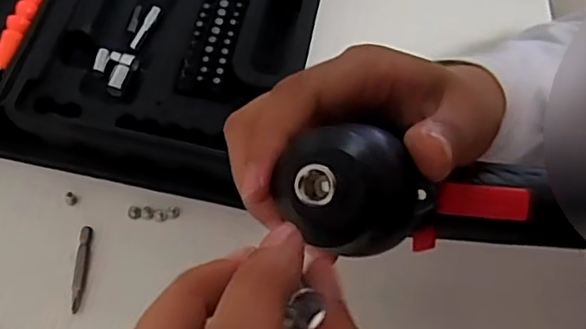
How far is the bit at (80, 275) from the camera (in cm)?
33.0
